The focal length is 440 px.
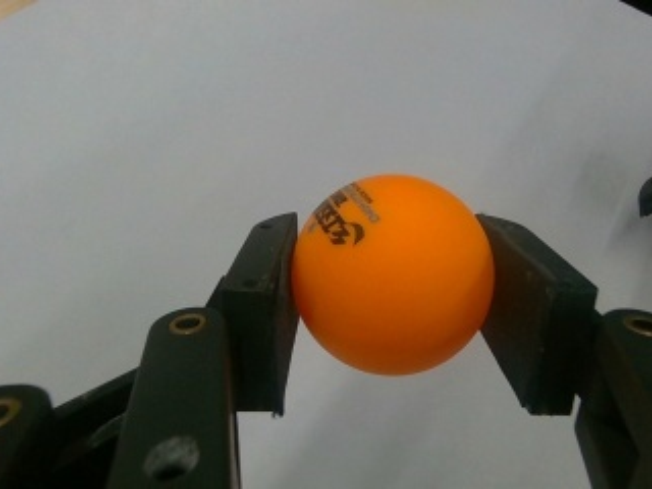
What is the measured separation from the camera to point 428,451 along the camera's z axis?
0.604 feet

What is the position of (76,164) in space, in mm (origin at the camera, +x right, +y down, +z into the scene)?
(-126, -41, 226)

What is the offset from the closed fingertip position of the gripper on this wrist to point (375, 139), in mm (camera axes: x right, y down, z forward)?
(16, -63, 146)

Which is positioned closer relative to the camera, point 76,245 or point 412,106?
point 76,245

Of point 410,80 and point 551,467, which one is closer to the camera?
point 551,467

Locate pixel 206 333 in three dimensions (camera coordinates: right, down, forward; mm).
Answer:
(-19, 14, 71)

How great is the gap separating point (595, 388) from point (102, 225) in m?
0.21

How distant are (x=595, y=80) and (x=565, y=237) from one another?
0.14m

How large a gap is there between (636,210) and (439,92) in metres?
0.14

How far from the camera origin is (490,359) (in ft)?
0.67

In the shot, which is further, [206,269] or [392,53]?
[392,53]

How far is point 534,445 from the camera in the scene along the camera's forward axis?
190 millimetres

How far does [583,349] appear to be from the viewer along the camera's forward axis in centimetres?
7.3

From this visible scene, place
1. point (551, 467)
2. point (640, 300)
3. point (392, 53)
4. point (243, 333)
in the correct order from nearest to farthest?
1. point (243, 333)
2. point (551, 467)
3. point (640, 300)
4. point (392, 53)

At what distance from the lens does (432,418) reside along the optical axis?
190 millimetres

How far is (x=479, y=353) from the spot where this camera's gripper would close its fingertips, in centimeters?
12.2

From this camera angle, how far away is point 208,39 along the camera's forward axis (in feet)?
0.91

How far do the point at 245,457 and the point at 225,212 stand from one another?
4.43 inches

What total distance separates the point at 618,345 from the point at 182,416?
62 millimetres

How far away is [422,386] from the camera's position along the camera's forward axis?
19.6cm

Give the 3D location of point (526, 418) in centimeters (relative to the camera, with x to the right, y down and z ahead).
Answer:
(9.0, 7.8, 19.5)

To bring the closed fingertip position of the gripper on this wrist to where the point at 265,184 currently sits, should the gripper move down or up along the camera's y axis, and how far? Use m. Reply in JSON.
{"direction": "up", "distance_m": 0.034}

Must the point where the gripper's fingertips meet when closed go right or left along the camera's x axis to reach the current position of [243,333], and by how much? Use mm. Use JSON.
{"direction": "left", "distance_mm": 28}

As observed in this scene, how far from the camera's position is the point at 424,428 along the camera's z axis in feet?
0.62

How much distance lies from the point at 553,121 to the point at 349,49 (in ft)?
0.46

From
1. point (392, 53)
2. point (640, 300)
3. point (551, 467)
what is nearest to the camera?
point (551, 467)

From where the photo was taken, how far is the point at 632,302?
9.02 inches
